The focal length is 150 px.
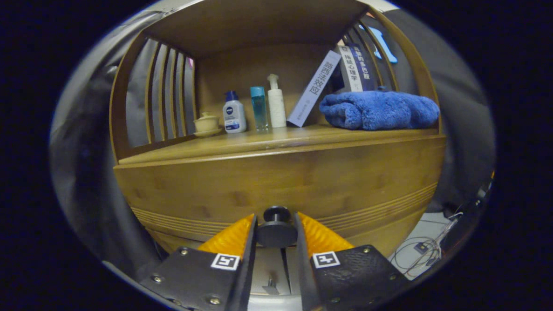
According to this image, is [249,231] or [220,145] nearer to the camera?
[249,231]

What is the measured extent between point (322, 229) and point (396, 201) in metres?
0.128

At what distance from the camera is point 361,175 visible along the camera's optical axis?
0.141 meters

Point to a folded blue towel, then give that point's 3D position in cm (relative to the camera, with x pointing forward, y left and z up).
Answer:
(379, 110), at (14.3, -12.1, 6.2)

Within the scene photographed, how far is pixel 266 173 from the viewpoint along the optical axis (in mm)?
141

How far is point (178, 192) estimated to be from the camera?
14.6cm

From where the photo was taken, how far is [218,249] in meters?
0.077

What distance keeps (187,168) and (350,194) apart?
177 millimetres

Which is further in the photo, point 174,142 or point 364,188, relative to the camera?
point 174,142

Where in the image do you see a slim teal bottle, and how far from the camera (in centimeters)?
(258, 107), 40.4 centimeters

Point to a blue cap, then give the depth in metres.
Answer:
(231,96), 0.384 metres

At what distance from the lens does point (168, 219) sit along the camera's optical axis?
0.153 metres

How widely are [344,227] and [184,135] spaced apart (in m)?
0.446

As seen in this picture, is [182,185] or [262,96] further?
[262,96]

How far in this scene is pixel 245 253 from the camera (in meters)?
0.074

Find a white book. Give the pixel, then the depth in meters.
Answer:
[313,89], 0.299 meters

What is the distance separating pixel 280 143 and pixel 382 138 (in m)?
0.115

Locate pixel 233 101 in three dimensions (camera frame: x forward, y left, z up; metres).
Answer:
(0.386, 0.118, 0.172)

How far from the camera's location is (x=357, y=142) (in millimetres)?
140

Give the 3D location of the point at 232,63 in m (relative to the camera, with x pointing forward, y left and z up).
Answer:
(0.430, 0.155, 0.377)

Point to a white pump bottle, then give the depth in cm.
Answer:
(276, 103), 41.5 cm

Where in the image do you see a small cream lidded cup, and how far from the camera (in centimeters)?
[206,123], 38.6 centimeters

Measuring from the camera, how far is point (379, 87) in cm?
25.1
